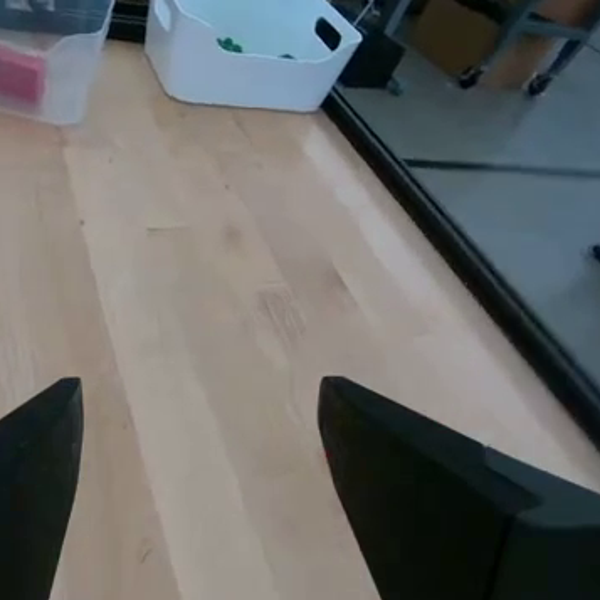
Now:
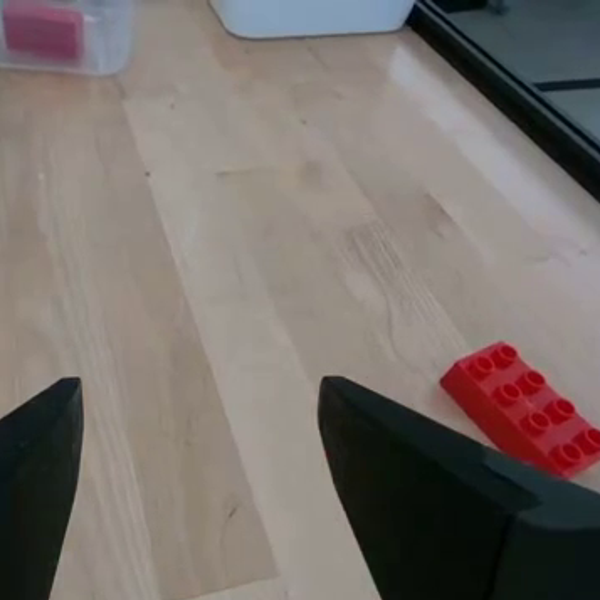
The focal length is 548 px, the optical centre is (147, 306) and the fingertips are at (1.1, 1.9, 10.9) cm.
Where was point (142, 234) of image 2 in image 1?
[73, 283]
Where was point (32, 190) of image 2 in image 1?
out of view
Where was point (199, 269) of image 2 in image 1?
[125, 321]
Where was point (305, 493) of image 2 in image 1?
[211, 538]
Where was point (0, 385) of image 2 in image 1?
out of view
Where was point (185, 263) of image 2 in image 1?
[113, 315]
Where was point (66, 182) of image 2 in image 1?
[3, 224]
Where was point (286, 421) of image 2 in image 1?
[197, 470]
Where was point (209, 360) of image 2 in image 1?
[131, 410]
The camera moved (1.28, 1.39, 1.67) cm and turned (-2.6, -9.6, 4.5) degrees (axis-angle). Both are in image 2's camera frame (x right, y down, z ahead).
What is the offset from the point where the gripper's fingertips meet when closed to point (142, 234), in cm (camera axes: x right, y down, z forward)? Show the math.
In image 1: (73, 283)
Lens distortion: small
Without the rotation = (73, 283) rotated by (2.6, 9.6, -4.5) degrees = (163, 261)
Disparity in y = 261 - 234 = 27 px
Pixels from centre = 261 - 306 = -45 px
Depth = (focal length × move down - pixels from centre × move ahead) / disparity = (548 × 1.39 - (-45) × 1.67) / 27 = (761.72 - (-75.15)) / 27 = 836.87 / 27 = 31.0 cm
Right of the camera = (x - centre x) × depth / focal length = (142 - 147) × 31.0 / 548 = -0.3 cm
Down from the camera = (y - centre y) × depth / focal length = (234 - 306) × 31.0 / 548 = -4.1 cm
Offset = (right, down, depth) - fingertips = (-0.3, -4.1, 31.0) - (1.1, 1.9, 10.9) = (-1.4, -6.0, 20.1) cm
Between the fingers? no
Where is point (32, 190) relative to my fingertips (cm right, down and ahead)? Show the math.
In image 1: out of view, so can't triangulate
Depth ≈ 33.7 cm
Right of the camera = (x - centre x) × depth / focal length = (32 - 147) × 33.7 / 548 = -7.1 cm
Down from the camera = (y - centre y) × depth / focal length = (190 - 306) × 33.7 / 548 = -7.1 cm
Offset = (right, down, depth) - fingertips = (-7.1, -7.1, 33.7) - (1.1, 1.9, 10.9) = (-8.2, -9.0, 22.8) cm
Between the fingers? no
